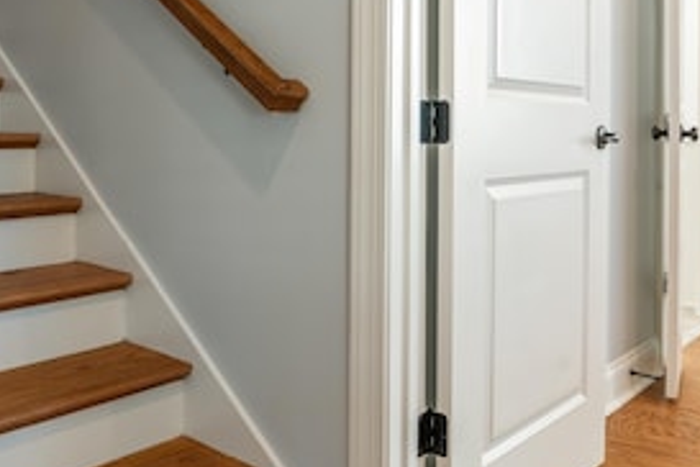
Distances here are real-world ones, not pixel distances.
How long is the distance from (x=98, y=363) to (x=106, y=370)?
6 cm

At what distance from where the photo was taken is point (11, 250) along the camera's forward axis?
1.80m

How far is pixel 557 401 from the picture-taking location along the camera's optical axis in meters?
1.77

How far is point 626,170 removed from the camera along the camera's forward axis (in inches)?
96.5

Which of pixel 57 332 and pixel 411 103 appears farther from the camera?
pixel 57 332

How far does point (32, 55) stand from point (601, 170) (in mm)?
1688

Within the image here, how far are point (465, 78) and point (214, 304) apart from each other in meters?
0.74

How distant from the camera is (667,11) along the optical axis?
2.33m

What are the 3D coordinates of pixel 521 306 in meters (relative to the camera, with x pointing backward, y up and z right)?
(-1.58, -0.15, 0.37)

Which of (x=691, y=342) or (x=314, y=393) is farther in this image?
(x=691, y=342)

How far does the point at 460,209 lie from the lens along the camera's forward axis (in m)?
1.35

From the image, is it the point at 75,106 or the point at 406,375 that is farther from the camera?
the point at 75,106

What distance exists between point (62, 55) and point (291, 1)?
93 centimetres

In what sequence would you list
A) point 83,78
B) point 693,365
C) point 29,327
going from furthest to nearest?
1. point 693,365
2. point 83,78
3. point 29,327

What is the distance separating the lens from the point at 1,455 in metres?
1.36

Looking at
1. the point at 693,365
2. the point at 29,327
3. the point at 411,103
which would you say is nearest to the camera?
the point at 411,103

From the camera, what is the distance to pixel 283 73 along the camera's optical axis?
140cm

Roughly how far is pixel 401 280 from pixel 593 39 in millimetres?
939

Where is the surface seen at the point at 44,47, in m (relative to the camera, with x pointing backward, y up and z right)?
(-2.04, 0.56, -0.91)

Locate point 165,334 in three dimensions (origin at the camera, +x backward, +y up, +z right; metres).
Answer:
(-1.69, -0.23, -0.43)

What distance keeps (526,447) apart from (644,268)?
1216 millimetres

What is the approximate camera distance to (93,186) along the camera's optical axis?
189 cm

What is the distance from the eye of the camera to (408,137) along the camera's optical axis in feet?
4.22
